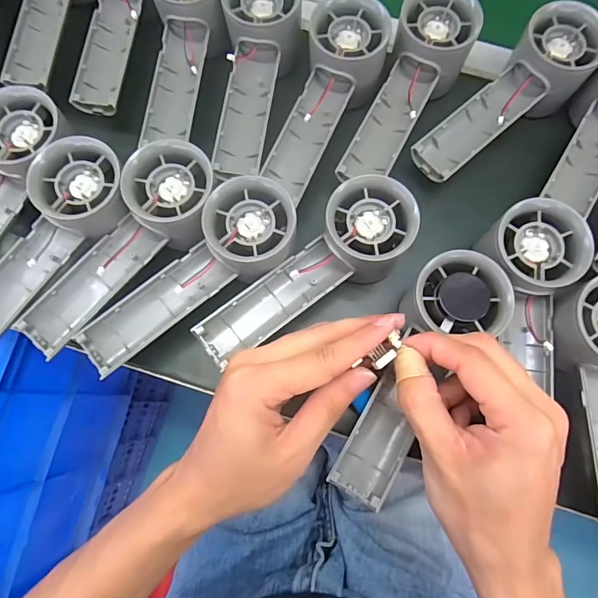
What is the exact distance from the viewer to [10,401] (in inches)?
17.21

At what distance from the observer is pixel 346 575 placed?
0.38 metres

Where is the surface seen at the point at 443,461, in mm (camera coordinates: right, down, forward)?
(71, 80, 209)

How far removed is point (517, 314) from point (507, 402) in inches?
4.14

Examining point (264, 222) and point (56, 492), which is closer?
point (264, 222)

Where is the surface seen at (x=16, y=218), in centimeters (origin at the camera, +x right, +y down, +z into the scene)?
(-19.1, -5.5, 29.3)

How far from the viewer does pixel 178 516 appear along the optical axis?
23.0 cm

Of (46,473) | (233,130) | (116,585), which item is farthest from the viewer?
(46,473)

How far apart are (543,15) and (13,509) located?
68.9cm

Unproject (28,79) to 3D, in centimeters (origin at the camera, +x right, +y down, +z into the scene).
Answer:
(-20.7, -16.8, 32.9)

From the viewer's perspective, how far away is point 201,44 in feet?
1.06

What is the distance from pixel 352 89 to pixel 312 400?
0.740ft

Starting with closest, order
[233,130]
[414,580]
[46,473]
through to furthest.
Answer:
[233,130]
[414,580]
[46,473]

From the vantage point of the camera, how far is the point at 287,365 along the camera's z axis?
215 millimetres

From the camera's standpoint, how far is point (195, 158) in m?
0.28

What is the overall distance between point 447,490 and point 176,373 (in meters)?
0.19

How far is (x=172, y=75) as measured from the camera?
0.33m

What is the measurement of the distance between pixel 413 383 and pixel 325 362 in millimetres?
47

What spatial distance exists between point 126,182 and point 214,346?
0.12 m

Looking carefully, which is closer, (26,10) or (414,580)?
(26,10)

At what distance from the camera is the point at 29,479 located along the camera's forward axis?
501 millimetres

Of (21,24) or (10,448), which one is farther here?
(10,448)

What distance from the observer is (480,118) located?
12.30 inches
